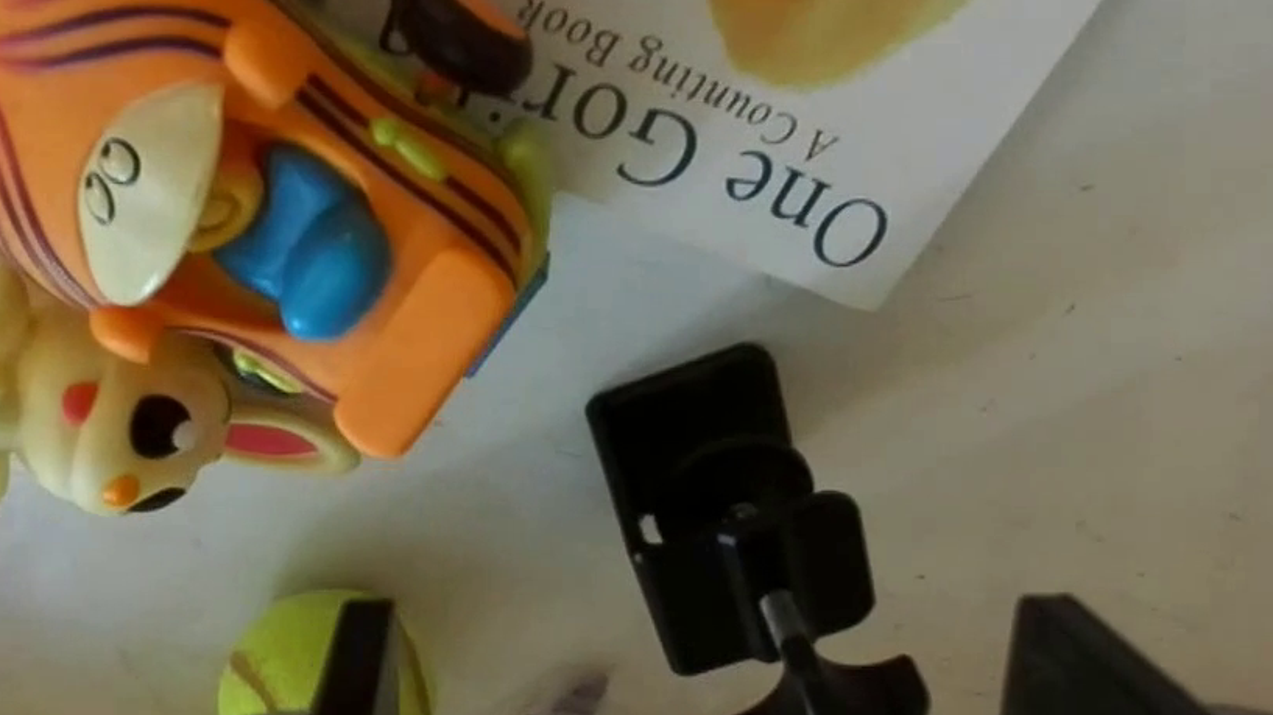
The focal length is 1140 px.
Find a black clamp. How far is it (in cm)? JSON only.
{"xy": [747, 547], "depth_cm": 26.8}
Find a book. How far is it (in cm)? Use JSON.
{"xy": [795, 64], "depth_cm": 25.2}
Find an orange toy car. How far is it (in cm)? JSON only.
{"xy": [256, 193], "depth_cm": 21.4}
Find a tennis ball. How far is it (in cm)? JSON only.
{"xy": [270, 679], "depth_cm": 30.7}
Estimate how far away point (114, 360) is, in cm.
25.1
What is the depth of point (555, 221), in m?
0.282
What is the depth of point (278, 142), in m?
0.212
